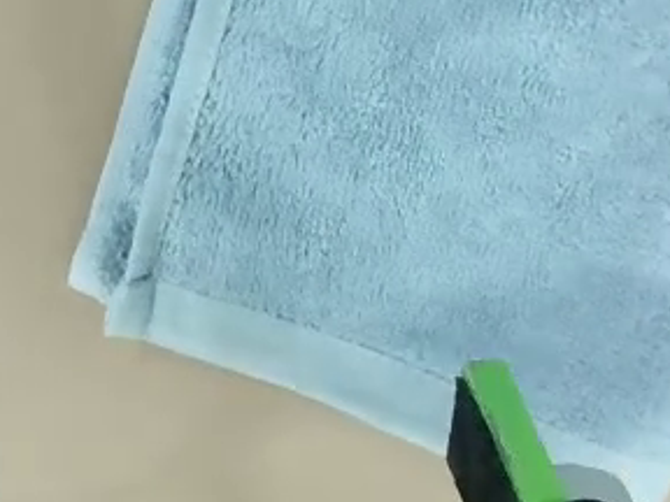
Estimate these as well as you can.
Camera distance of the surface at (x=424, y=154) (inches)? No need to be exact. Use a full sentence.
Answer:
Measured from the camera, the surface at (x=424, y=154) is 8 inches away.
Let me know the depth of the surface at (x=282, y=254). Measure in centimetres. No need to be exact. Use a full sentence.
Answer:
Measured from the camera, the surface at (x=282, y=254) is 21 centimetres away.
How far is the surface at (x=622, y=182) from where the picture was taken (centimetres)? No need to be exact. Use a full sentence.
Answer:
Along the camera's viewing axis, the surface at (x=622, y=182) is 20 centimetres out.
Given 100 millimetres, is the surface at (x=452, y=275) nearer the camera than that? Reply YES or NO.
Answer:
NO
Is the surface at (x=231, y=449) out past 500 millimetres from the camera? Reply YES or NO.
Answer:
NO
